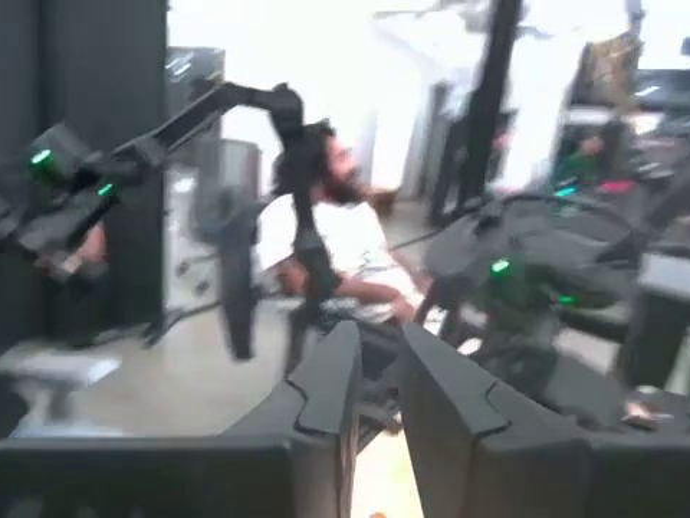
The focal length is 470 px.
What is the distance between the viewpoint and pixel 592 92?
3888 millimetres

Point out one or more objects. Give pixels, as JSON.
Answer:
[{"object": "person", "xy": [341, 246]}]

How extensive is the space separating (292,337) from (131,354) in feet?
3.835

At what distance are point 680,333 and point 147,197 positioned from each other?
2.132 metres

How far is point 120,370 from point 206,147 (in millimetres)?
1664

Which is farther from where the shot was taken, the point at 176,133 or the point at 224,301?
the point at 224,301

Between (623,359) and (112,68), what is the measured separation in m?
2.105

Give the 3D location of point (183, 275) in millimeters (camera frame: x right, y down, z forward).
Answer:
(-1175, 121, 3354)

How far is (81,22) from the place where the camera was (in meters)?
1.836

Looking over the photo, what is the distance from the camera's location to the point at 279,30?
375.7 centimetres

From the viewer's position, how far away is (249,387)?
207.7 centimetres

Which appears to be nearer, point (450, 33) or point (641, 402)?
point (641, 402)

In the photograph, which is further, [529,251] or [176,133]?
[176,133]

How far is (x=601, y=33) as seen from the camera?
3.715 metres

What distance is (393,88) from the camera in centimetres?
460.3

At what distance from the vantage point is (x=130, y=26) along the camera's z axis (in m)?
1.961

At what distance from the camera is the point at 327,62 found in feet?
13.430

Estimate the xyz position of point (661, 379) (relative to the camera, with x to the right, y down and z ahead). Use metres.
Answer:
(0.584, 0.221, 0.860)
